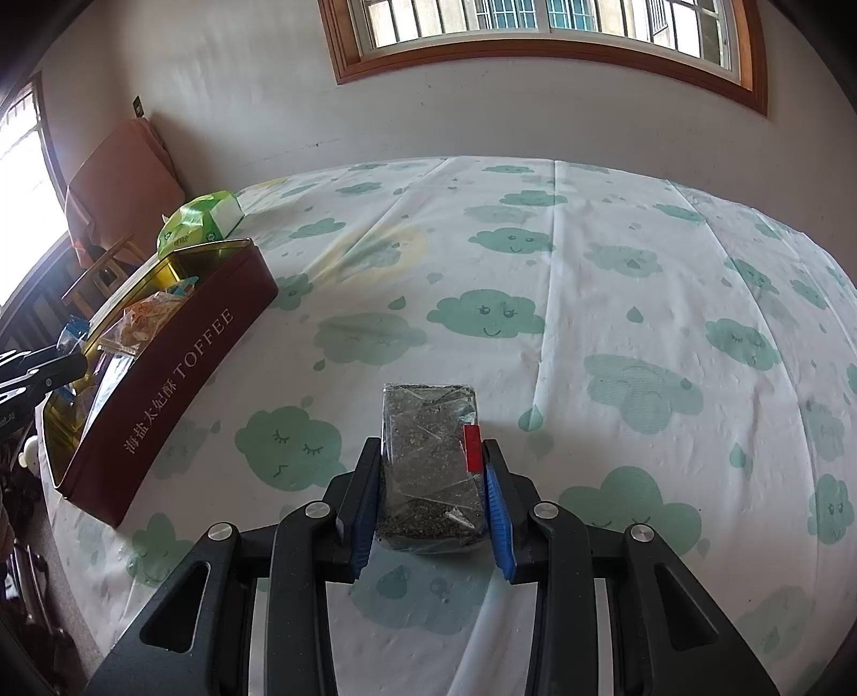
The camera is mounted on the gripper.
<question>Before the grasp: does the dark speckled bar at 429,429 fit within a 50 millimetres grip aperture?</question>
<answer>Yes</answer>
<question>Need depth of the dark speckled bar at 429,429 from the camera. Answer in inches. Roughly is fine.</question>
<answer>5 inches</answer>
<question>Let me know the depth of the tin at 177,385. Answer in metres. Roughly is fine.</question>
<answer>0.17 metres</answer>
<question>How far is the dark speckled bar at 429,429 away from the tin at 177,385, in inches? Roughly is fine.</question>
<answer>7 inches</answer>
